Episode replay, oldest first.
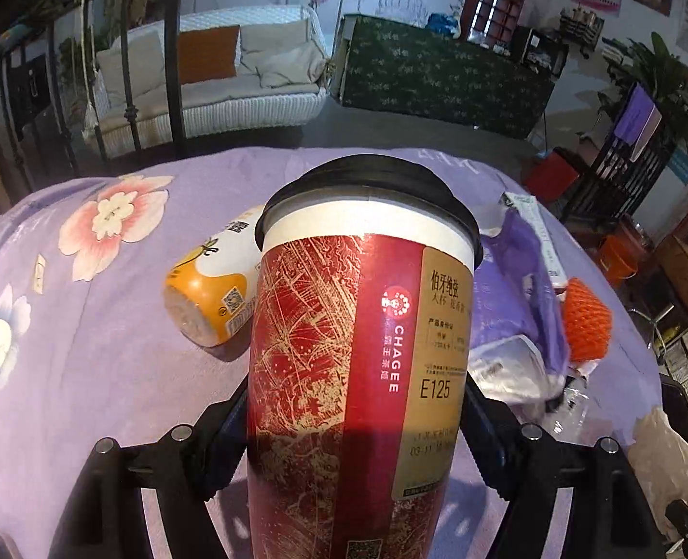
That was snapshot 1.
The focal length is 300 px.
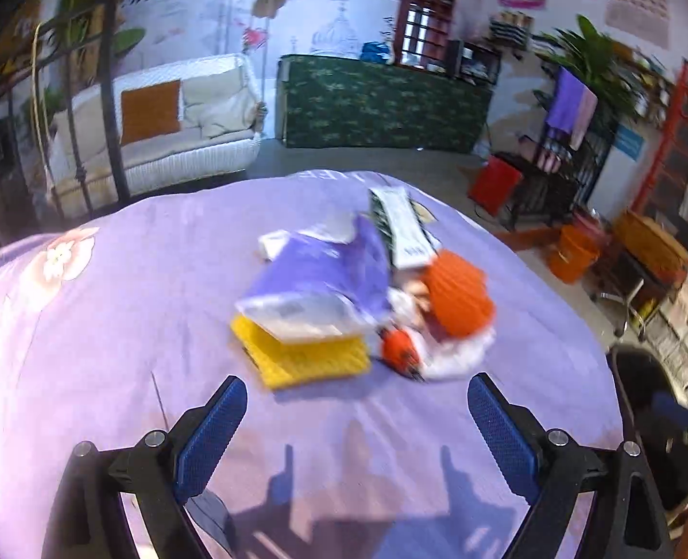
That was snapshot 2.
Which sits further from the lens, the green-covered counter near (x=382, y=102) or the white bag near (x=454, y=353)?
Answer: the green-covered counter
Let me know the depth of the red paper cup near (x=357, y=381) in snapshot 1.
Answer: 0.071 m
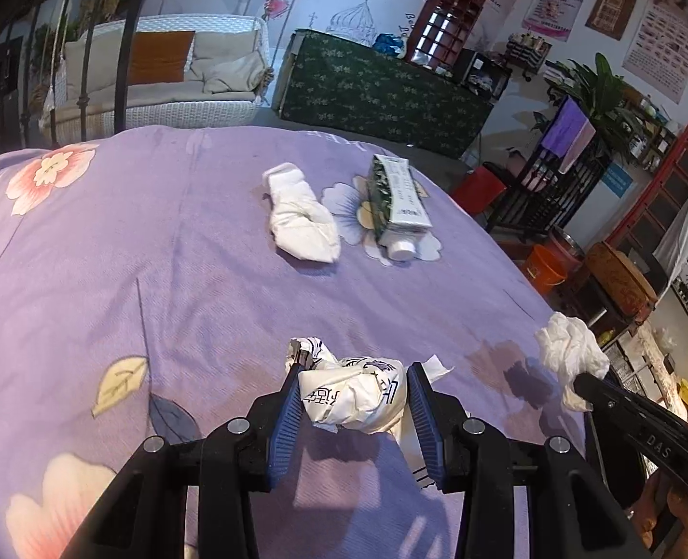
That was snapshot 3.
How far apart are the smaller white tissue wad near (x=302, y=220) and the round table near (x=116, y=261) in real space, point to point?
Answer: 0.173 m
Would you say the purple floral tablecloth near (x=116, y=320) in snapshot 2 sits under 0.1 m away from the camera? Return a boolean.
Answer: false
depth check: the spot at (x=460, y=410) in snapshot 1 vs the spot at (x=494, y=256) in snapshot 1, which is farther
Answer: the spot at (x=494, y=256) in snapshot 1
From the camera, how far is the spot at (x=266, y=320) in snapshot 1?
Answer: 0.086 m
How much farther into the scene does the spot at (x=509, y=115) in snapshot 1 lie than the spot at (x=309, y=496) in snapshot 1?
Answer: 1.980 m
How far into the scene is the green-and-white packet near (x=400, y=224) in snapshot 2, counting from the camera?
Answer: 0.296 m
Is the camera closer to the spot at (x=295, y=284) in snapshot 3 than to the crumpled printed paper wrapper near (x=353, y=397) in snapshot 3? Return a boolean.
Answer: false
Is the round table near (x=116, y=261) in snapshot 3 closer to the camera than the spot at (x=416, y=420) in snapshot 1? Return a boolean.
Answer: false
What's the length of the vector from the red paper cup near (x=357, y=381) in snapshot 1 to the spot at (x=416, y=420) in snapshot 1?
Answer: 0.020 m
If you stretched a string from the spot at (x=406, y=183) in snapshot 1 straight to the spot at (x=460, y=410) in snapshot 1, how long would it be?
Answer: 0.074 m
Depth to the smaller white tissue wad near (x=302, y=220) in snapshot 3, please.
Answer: 0.271 m
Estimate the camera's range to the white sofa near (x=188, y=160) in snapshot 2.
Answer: 1.066 m
